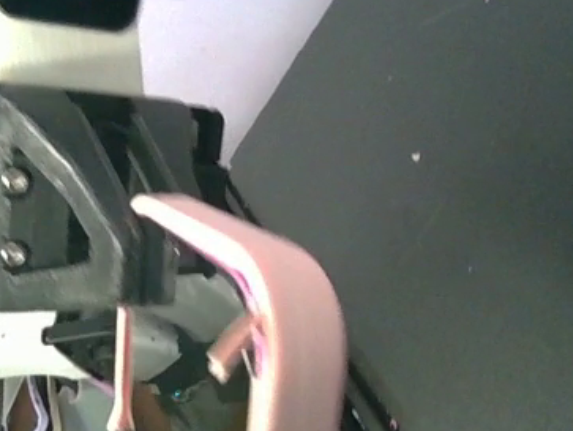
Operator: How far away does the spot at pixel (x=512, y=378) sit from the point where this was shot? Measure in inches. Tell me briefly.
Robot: Estimated at 12 inches.
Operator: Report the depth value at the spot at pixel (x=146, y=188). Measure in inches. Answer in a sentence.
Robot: The camera is 6 inches from the spot at pixel (x=146, y=188).
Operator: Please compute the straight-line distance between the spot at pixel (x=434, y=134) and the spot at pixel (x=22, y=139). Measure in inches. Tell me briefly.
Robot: Estimated: 12 inches.
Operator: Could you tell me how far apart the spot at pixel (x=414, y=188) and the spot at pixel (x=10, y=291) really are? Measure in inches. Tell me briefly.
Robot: Just about 12 inches.
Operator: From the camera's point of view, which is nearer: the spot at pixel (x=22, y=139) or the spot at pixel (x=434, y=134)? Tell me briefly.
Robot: Should be the spot at pixel (x=22, y=139).
